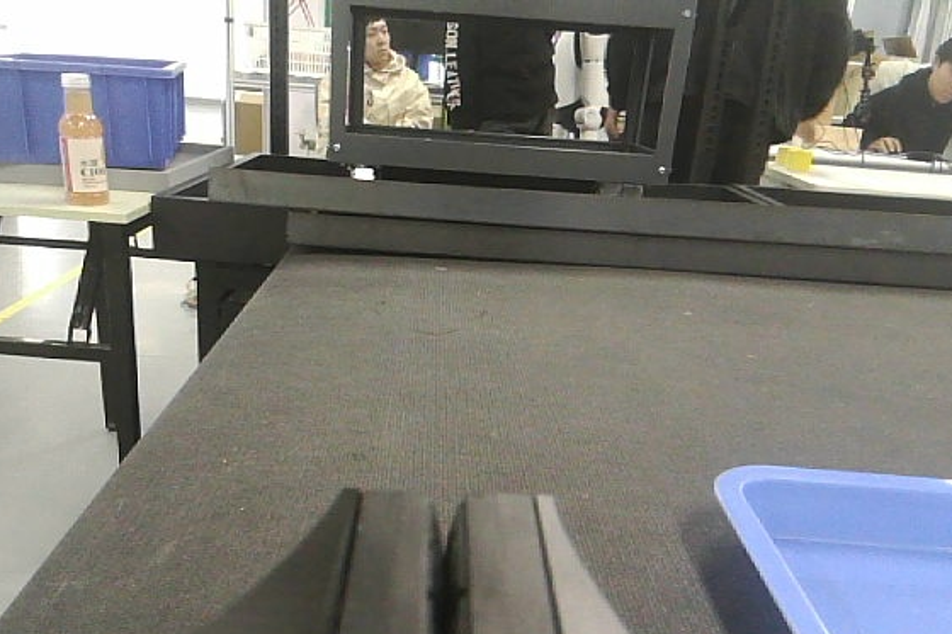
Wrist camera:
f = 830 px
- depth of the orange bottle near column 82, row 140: 4.2 ft
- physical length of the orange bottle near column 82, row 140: 0.6 ft
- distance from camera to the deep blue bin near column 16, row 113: 4.3 ft
